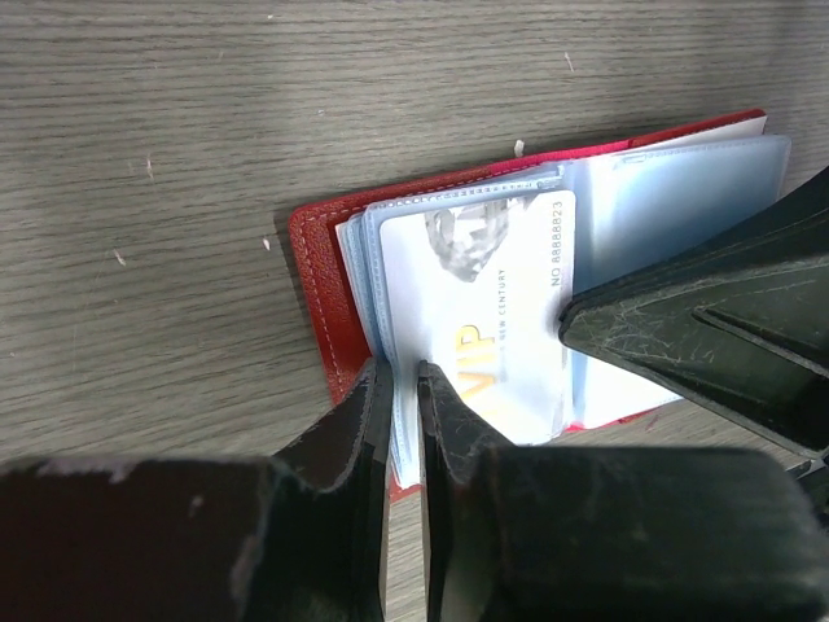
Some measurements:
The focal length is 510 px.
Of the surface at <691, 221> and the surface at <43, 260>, the surface at <43, 260> is lower.
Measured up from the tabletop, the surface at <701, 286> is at 47 millimeters.
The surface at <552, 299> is 17 millimeters above the tabletop.
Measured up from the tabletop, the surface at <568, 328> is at 27 millimeters.
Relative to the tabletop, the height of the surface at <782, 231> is 52 millimeters.
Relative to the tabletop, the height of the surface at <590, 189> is 15 millimeters.
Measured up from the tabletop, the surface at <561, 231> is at 17 millimeters.
